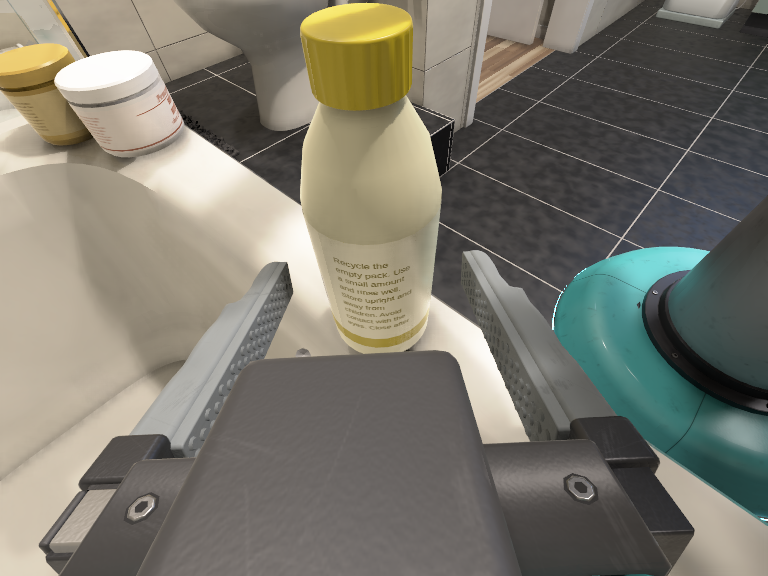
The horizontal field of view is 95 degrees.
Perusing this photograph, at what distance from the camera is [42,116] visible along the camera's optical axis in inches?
15.38

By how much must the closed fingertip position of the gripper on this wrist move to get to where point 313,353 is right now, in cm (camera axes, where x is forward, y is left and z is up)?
(14.3, 5.8, -6.5)

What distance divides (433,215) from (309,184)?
0.05m

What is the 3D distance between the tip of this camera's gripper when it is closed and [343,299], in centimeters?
3.0

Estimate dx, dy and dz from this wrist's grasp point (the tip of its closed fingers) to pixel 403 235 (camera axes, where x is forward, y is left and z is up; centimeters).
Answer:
(-2.0, -1.2, 1.5)

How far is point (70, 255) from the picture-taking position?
491 millimetres

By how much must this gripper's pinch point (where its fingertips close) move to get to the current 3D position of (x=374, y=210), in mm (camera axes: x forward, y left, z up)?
(-31, 0, 23)

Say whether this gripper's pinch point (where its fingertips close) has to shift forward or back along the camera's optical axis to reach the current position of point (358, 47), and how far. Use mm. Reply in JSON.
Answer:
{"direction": "back", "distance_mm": 65}

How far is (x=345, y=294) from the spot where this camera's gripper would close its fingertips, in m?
0.02

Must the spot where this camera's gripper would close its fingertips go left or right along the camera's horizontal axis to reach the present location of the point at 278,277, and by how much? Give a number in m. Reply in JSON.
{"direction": "left", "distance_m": 0.041}

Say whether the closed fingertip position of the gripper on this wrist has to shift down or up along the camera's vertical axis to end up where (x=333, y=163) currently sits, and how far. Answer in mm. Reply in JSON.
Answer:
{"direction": "up", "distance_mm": 39}

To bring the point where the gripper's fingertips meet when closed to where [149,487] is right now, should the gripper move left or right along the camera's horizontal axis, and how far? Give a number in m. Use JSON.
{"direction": "left", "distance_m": 0.034}

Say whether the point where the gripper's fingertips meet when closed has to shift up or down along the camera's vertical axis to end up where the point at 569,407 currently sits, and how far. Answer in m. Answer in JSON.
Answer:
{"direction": "down", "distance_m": 0.034}

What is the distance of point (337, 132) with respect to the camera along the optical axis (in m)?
0.13

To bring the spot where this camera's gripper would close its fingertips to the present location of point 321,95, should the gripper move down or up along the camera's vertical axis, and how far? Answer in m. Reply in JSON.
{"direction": "up", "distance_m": 0.058}

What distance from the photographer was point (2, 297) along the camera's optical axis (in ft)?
1.53

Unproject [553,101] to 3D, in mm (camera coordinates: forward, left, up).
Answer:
(1564, -750, 825)

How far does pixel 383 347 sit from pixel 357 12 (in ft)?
0.55

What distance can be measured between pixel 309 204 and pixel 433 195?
0.173 feet

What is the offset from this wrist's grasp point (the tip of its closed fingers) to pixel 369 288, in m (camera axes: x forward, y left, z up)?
(0.004, 0.003, -0.008)
